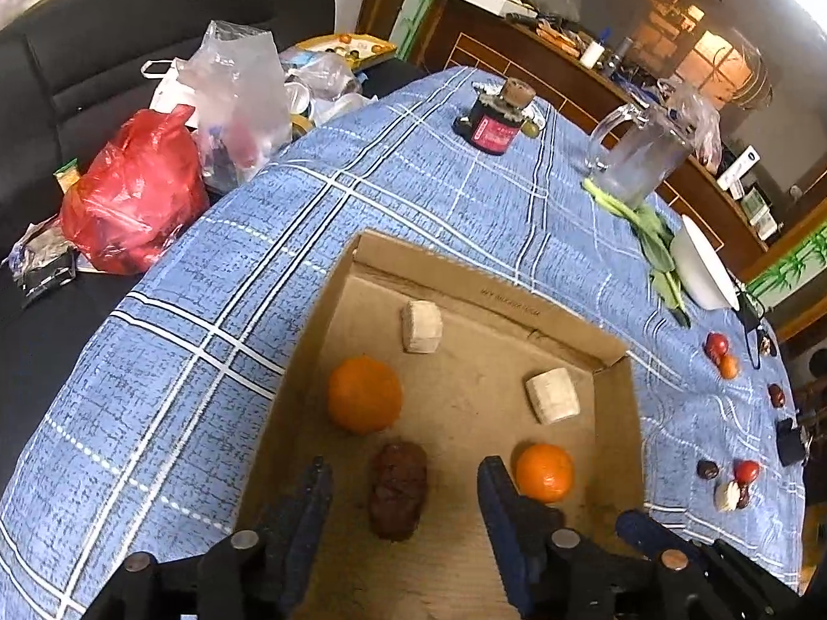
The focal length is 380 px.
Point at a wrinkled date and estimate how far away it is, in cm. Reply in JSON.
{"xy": [398, 497], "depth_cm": 15.3}
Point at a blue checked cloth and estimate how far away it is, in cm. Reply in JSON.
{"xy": [173, 346], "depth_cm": 16.4}
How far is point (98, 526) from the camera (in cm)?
11.4
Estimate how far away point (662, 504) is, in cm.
24.1
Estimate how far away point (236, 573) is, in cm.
6.4
